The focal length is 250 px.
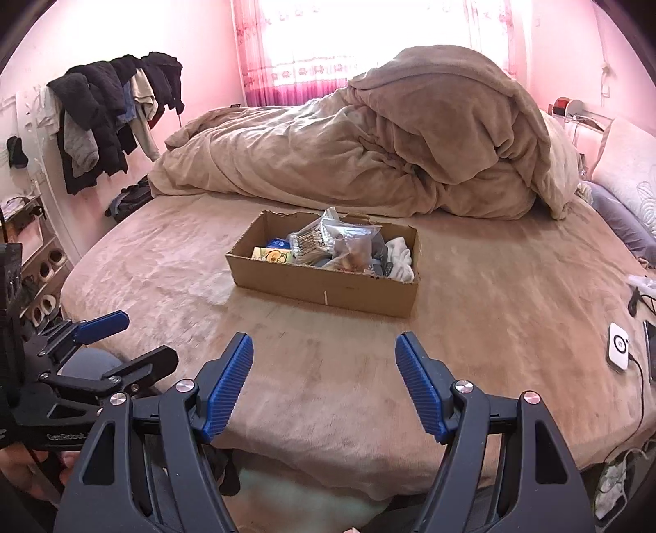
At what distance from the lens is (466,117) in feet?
1.020

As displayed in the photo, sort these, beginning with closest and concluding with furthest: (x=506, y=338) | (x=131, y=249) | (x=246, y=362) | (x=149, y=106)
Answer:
(x=246, y=362) < (x=506, y=338) < (x=131, y=249) < (x=149, y=106)

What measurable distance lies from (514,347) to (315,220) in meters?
0.338

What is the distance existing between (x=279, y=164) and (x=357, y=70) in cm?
241.6

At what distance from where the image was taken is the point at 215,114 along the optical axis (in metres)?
0.786

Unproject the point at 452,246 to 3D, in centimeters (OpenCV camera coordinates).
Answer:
(23.7, -4.2, 42.6)

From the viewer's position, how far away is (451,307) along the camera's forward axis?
31.8 centimetres

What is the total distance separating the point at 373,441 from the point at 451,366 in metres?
0.123

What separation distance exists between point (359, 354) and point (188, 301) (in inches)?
10.62

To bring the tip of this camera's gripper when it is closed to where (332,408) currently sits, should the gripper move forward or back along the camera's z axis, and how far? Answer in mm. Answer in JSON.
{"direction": "forward", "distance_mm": 112}

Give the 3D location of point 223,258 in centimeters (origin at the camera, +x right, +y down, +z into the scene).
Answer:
(-18.2, -1.8, 43.1)

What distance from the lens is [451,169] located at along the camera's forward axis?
16.54 inches

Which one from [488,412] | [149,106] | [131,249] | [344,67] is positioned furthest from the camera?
[344,67]

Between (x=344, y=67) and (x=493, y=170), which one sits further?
(x=344, y=67)

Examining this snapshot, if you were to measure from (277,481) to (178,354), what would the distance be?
510 mm

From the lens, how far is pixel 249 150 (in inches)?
22.73

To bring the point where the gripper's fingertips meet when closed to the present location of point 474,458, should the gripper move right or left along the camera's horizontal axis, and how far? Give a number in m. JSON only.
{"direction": "right", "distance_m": 0.040}

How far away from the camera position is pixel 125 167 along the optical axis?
3.595 feet

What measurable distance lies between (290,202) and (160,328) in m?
0.391

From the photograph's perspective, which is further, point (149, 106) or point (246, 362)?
point (149, 106)

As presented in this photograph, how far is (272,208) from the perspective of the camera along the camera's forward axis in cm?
58.2

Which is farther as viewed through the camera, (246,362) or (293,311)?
(293,311)

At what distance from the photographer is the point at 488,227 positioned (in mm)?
475

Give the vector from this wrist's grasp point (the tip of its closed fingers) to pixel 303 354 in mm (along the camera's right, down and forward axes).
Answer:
(-26, 66, 159)

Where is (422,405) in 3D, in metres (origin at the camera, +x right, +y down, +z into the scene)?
(0.038, 0.053, 0.082)

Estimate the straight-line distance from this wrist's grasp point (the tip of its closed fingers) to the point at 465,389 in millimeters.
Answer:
75

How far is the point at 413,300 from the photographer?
11.36 inches
